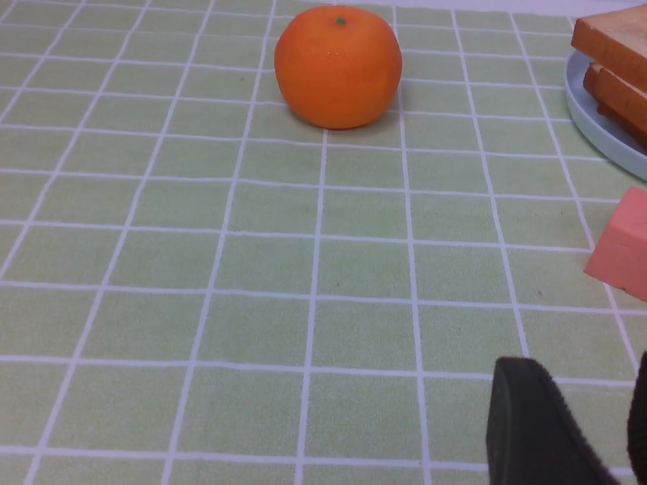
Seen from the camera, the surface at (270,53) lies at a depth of 425 mm.
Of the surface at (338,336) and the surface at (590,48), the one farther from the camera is the surface at (590,48).
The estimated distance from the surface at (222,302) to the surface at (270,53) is 219 mm.
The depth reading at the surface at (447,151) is 355 mm.
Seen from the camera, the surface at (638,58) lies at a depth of 317 mm.
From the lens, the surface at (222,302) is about 272 mm away.
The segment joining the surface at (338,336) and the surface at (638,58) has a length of 218 mm.
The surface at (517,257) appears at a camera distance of 298 mm.
